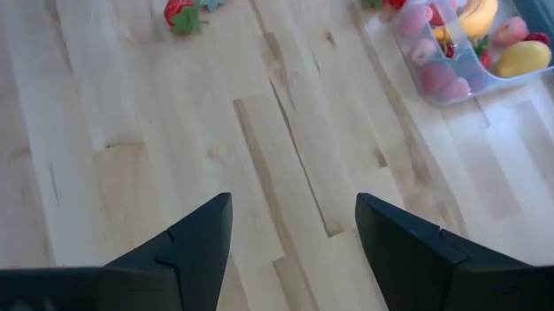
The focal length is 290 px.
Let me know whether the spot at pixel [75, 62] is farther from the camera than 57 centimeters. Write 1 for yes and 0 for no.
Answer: 0
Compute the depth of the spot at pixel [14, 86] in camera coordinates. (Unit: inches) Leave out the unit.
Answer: 10
